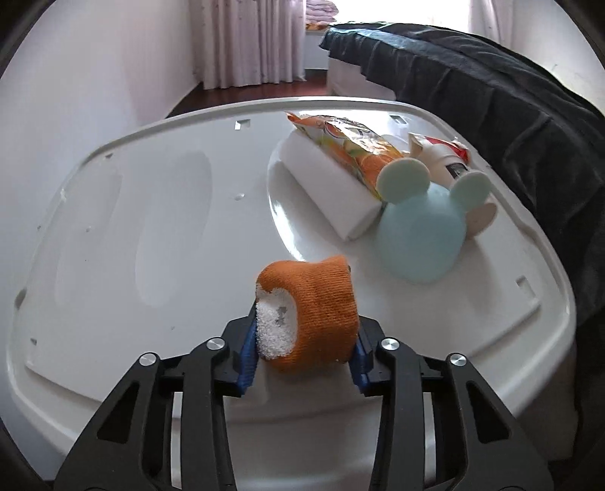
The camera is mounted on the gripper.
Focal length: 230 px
(1) From the camera, how far is the white lid at [151, 234] in centimetres? No need to be exact.
Solution: About 16 centimetres
(2) Camera distance of the orange snack wrapper at [355, 147] in centimetres? No need to be exact.
Solution: About 15 centimetres
(3) How distant is the white jar at [442, 158] from the orange snack wrapper at [355, 147] in centimetres? No need to be exact.
Solution: About 8 centimetres
